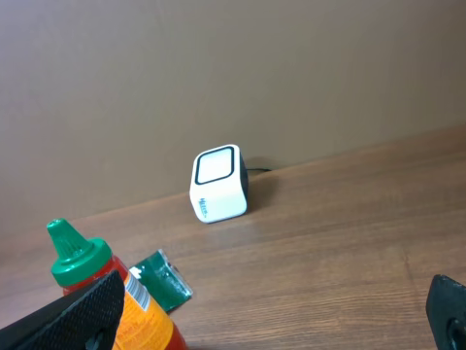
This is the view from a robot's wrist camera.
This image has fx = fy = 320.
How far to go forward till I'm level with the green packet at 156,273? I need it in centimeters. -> 26.6 cm
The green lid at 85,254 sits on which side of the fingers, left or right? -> Left
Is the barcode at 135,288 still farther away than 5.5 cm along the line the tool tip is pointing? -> Yes
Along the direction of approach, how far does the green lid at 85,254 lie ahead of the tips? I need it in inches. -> 4.0 in
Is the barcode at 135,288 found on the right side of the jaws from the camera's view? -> No
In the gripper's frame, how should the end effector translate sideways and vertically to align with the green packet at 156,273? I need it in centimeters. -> Left 16.7 cm, down 23.5 cm
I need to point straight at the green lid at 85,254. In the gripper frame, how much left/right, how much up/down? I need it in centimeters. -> Left 13.2 cm, down 6.9 cm
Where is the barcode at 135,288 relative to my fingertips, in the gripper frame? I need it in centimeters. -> Left 10.9 cm, down 10.9 cm, forward 11.0 cm
